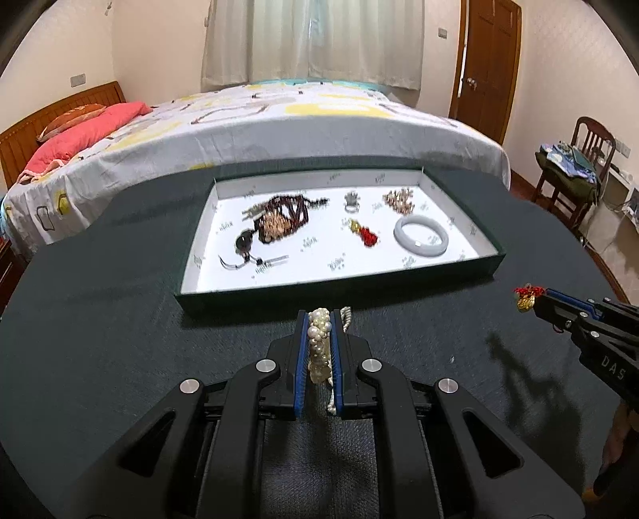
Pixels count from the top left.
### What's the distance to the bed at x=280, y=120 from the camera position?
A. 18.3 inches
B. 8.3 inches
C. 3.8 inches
A.

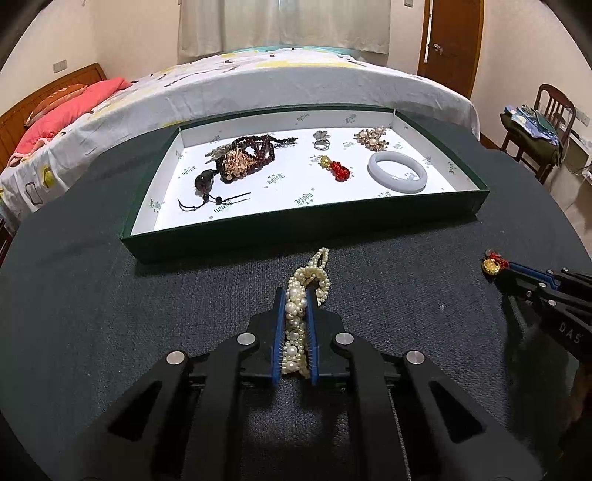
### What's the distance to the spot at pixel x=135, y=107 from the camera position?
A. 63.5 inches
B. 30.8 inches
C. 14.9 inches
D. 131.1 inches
C.

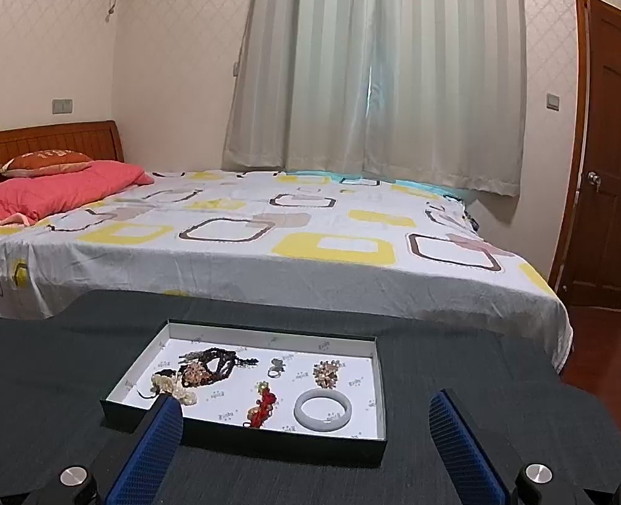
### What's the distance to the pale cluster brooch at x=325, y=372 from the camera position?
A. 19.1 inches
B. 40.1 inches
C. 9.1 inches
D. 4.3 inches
A.

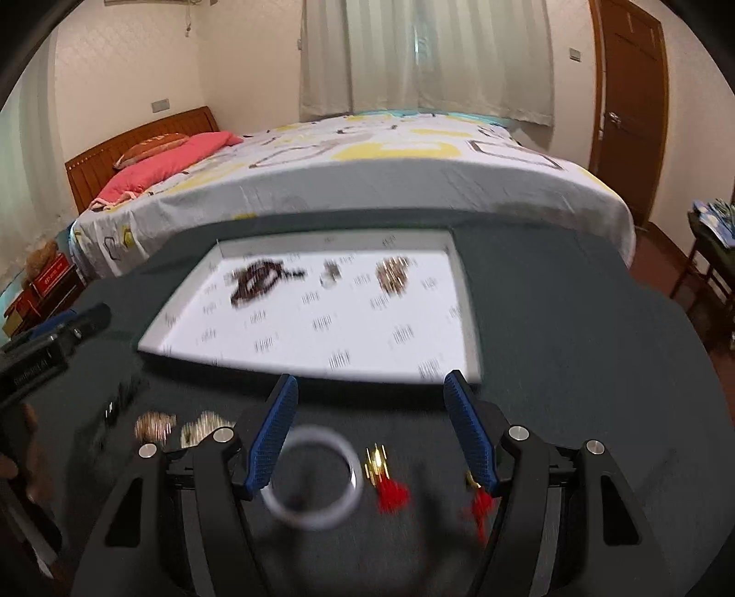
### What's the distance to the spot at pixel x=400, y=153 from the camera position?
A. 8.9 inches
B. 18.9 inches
B.

